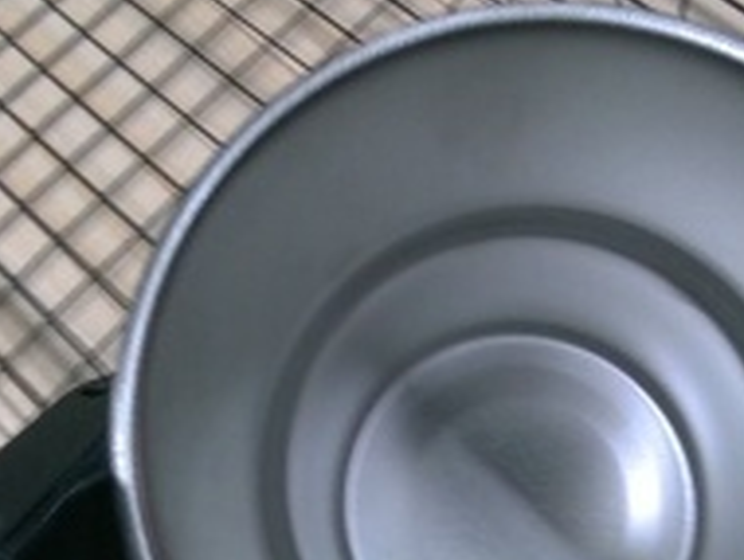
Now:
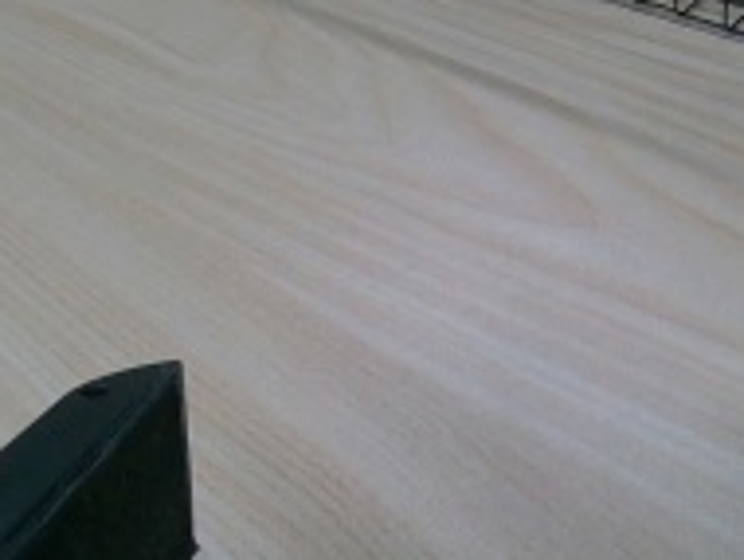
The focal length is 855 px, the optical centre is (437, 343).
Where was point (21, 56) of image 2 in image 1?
out of view
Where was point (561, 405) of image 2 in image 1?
out of view
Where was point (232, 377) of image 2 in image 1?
out of view
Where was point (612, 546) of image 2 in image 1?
out of view
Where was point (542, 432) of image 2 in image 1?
out of view
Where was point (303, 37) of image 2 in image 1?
out of view
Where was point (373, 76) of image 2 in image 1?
out of view
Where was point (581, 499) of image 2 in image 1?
out of view
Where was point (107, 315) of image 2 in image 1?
out of view
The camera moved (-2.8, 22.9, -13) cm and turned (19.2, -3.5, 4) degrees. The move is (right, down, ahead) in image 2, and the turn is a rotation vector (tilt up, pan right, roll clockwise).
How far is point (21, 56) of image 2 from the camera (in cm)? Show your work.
Same point in image 1: out of view, so can't triangulate
Depth: about 25.4 cm
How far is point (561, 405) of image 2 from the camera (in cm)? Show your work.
Same point in image 1: out of view, so can't triangulate
Depth: about 15.2 cm
